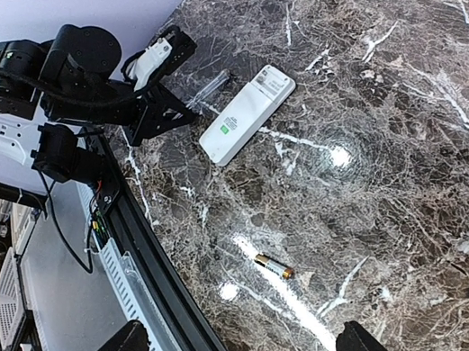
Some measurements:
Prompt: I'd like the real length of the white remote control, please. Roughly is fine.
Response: Around 14 cm, longest side.

